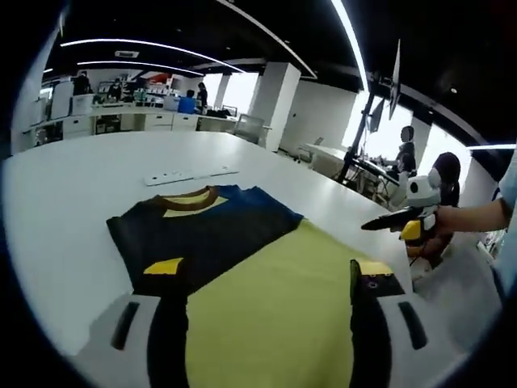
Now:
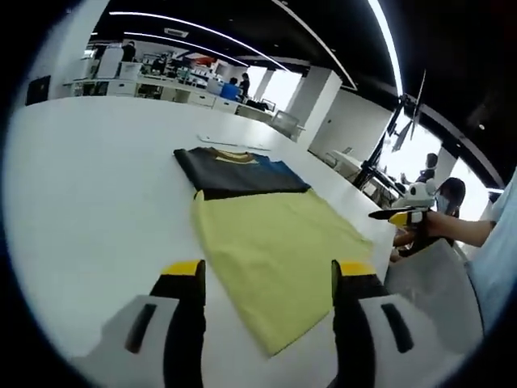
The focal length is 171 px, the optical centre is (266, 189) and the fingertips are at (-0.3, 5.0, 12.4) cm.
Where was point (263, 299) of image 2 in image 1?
out of view
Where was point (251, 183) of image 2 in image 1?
[221, 247]
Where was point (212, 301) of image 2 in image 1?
out of view
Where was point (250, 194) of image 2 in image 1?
[221, 269]
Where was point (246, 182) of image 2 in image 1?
[214, 247]
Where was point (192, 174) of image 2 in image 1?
[128, 260]
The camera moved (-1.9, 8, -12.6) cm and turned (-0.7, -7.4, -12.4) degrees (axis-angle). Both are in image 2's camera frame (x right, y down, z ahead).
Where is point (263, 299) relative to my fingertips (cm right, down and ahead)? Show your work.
In image 1: out of view, so can't triangulate
Estimated depth ≈ 16.1 cm
Right of the camera ≈ -0.4 cm
Down from the camera ≈ 12.2 cm
From the fingertips = (right, down, depth) - fingertips = (-0.4, 12.2, 16.1) - (-0.3, 5.0, 12.4) = (-0.1, 7.2, 3.7) cm
Would closing now pinch that exact spot? no
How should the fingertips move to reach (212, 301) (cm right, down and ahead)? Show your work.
In image 1: out of view, so can't triangulate
Estimated depth ≈ 13.5 cm
Right of the camera ≈ -5.4 cm
Down from the camera ≈ 11.1 cm
From the fingertips = (right, down, depth) - fingertips = (-5.4, 11.1, 13.5) - (-0.3, 5.0, 12.4) = (-5.1, 6.1, 1.1) cm
Would closing now pinch that exact spot? no
